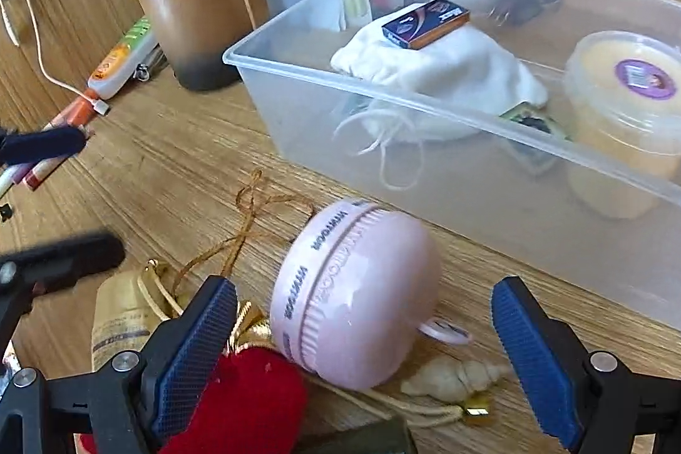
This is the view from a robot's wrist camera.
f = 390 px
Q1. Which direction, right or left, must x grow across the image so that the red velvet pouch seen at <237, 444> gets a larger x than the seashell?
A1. Left.

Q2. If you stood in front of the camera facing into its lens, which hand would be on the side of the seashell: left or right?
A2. Left.

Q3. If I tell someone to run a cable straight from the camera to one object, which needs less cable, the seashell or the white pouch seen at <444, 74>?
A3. The seashell.

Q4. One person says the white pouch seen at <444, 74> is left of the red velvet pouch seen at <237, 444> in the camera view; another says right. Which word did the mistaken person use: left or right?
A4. Left.

